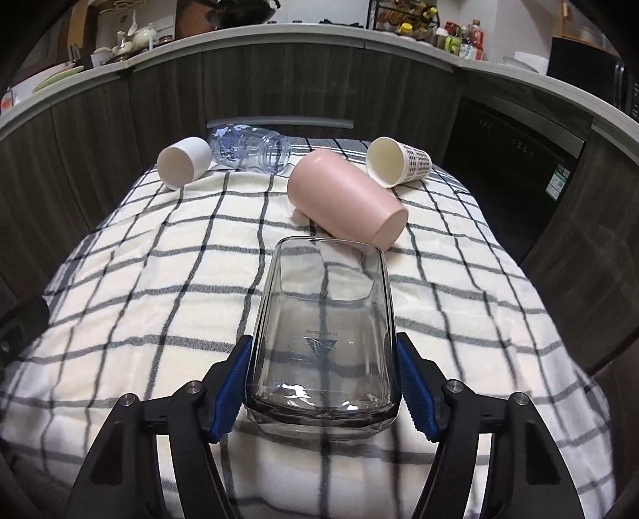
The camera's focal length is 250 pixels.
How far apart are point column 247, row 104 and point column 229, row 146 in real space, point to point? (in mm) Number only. 669
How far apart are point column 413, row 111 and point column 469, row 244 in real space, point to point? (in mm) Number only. 804
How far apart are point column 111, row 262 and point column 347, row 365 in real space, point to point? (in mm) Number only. 264
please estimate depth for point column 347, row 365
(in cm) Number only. 9.5
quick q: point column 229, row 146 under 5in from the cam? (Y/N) N.
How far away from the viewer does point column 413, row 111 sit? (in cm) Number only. 76.6
